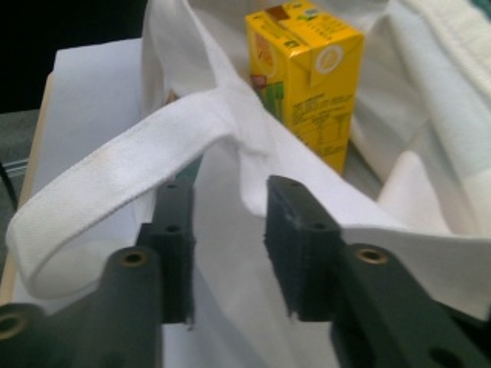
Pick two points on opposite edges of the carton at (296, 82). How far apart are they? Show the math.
Real span ≈ 6.6 cm
Edges: (251, 76), (354, 91)
Span in the image = sqrt((354 - 251)^2 + (91 - 76)^2) = 104 px
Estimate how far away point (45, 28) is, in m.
1.033
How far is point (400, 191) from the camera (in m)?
0.174
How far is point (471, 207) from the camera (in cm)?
16.9
